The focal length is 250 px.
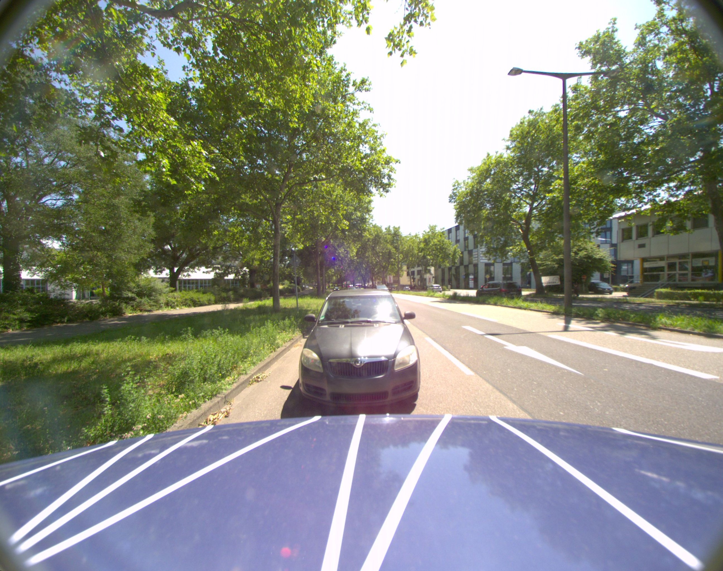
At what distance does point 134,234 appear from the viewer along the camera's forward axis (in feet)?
48.9

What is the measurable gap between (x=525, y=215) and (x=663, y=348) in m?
29.3

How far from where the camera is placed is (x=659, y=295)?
20415mm

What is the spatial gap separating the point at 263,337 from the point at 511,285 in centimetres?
1859

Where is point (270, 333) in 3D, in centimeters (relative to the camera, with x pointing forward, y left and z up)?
(745, 270, -132)

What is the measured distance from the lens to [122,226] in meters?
12.4

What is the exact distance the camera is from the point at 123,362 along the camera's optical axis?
5284 mm

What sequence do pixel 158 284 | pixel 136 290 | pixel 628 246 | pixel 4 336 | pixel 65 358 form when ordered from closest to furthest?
pixel 65 358
pixel 4 336
pixel 136 290
pixel 158 284
pixel 628 246

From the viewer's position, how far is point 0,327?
27.8 feet

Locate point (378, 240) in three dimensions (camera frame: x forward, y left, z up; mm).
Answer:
(53362, -3366, 10130)

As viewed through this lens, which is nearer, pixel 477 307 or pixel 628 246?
pixel 477 307

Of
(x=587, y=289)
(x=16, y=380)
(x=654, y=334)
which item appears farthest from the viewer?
(x=587, y=289)

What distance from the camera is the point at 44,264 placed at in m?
13.9

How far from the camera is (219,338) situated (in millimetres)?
6558

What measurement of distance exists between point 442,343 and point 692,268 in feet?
103

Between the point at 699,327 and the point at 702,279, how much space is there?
23435 millimetres

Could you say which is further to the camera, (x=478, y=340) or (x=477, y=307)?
(x=477, y=307)

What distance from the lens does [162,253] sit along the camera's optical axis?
84.7 ft

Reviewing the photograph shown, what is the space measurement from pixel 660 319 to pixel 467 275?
56240 mm

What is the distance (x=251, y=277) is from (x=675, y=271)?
48074 mm

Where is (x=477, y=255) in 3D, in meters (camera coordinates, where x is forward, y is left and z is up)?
(62.44, -28.32, 7.96)

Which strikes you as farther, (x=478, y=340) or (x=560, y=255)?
(x=560, y=255)

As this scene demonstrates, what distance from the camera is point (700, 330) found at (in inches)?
271
